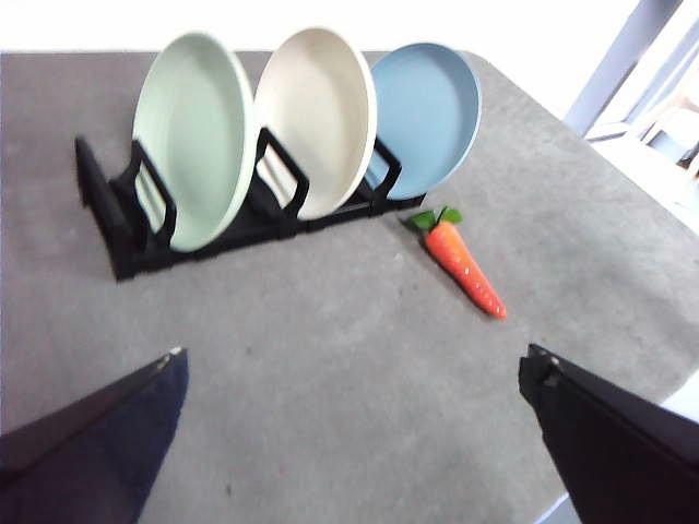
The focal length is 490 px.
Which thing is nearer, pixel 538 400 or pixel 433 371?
pixel 538 400

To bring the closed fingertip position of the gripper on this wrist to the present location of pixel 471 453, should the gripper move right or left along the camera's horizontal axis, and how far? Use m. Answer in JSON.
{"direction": "right", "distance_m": 0.104}

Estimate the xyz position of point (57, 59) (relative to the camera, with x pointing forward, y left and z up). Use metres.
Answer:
(0.675, 0.408, 0.277)

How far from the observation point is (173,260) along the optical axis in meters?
0.50

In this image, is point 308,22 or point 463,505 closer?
point 463,505

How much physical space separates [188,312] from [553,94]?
1503 mm

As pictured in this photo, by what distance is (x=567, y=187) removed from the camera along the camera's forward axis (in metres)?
0.85

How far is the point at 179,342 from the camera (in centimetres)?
45.3

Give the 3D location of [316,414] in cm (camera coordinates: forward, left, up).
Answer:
(44.4, 3.7, -13.6)

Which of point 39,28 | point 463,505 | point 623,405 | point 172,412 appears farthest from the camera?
point 39,28

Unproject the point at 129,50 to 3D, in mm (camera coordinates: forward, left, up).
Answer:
(744, 341, 317)

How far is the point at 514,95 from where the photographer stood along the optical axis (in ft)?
3.46

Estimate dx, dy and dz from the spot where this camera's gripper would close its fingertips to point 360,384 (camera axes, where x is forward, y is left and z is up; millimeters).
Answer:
(353, -2, -88)

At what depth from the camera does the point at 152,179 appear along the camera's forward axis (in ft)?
1.57

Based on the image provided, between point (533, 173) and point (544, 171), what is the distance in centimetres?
2.9

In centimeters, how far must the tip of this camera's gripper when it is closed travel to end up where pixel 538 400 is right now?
4.4

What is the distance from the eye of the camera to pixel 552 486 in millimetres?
463

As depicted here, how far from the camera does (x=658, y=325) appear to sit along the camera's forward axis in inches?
26.39

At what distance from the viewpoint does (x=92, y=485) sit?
91 millimetres

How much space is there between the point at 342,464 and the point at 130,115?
1.671 ft

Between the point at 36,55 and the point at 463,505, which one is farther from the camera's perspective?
the point at 36,55

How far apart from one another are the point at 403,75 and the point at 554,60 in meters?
1.00

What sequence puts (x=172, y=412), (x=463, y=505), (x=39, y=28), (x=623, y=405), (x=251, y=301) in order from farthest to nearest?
1. (x=39, y=28)
2. (x=251, y=301)
3. (x=463, y=505)
4. (x=172, y=412)
5. (x=623, y=405)

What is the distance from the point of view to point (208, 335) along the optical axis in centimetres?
46.6

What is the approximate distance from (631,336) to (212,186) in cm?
54.5

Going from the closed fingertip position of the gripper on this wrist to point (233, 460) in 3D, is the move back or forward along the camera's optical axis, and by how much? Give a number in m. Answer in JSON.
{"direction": "forward", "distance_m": 0.276}

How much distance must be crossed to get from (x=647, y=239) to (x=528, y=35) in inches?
28.22
